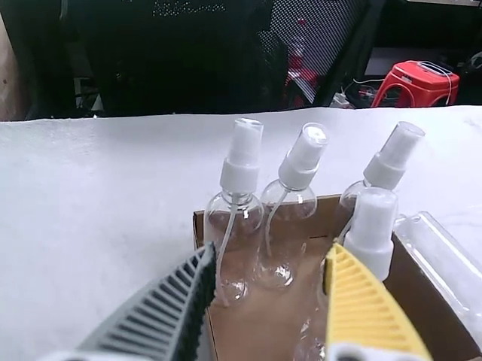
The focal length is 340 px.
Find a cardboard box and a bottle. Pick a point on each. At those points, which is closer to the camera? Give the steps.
Cardboard box: pixel (258, 330), depth ≈ 26.8 cm
Bottle: pixel (235, 212), depth ≈ 22.0 cm
Comparison: 22.0 < 26.8
Closer: bottle
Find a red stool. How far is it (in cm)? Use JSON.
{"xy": [425, 83], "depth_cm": 153.6}
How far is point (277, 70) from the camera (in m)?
0.60
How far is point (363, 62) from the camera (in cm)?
216.8
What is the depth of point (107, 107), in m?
0.65
